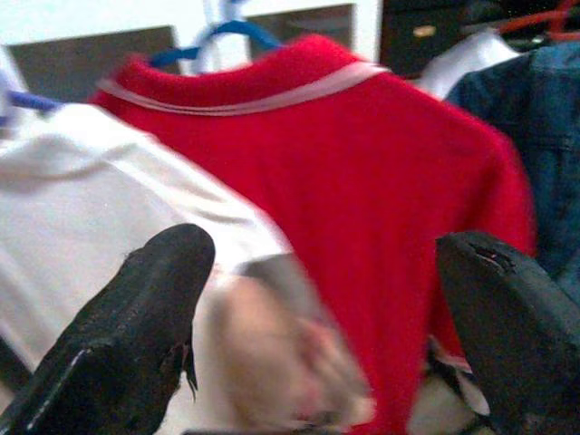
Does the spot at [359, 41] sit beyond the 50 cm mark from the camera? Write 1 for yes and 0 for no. 1
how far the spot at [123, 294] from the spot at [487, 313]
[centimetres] ~7.1 cm
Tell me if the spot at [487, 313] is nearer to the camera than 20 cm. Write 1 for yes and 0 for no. 1
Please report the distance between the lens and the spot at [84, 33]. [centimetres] ~56.0 cm
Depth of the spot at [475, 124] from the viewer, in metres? ~0.213 m
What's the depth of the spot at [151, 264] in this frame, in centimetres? ~7.4 cm
